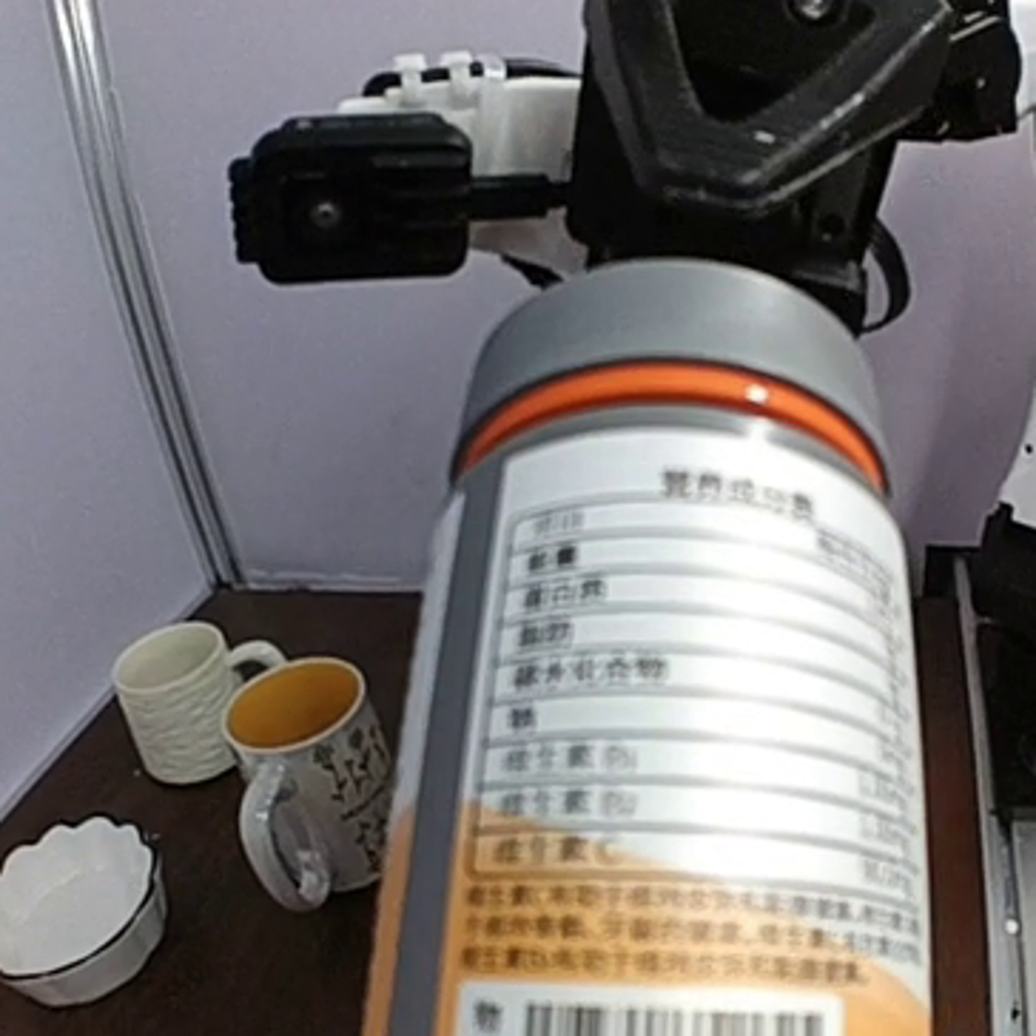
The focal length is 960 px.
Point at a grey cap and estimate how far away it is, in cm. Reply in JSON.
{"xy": [670, 308], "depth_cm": 9.5}
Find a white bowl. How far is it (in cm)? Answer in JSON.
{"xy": [69, 920], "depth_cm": 52.5}
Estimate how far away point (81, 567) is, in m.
0.771
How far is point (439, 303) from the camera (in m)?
0.776
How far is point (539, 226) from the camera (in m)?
0.220
